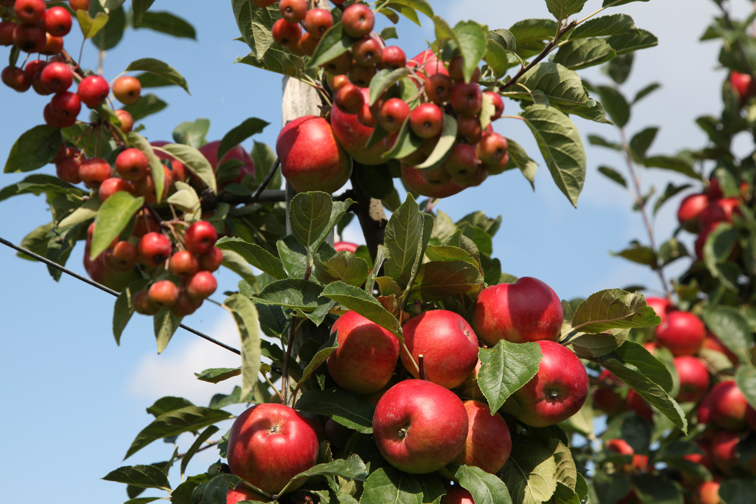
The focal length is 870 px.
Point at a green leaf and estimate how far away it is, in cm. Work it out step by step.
Pixel: (247, 339)
Endpoints: (240, 294), (251, 391)
Apparent size = √((251 - 240)² + (391 - 294)²) = 98 px
Actual size ≈ 7.4 cm
Depth = focal length × actual size / apparent size = 870 × 7.4 / 98 = 65.7 cm
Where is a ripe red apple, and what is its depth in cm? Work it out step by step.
Pixel: (271, 446)
Endpoints: (228, 441), (317, 452)
Apparent size = √((317 - 228)² + (452 - 441)²) = 90 px
Actual size ≈ 7.4 cm
Depth = focal length × actual size / apparent size = 870 × 7.4 / 90 = 71.5 cm
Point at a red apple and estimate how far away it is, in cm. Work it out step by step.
Pixel: (419, 426)
Endpoints: (373, 416), (466, 437)
Apparent size = √((466 - 373)² + (437 - 416)²) = 95 px
Actual size ≈ 7.9 cm
Depth = focal length × actual size / apparent size = 870 × 7.9 / 95 = 72.3 cm
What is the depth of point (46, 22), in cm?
72.6
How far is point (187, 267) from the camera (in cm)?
65.5
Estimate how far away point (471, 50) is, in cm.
62.7
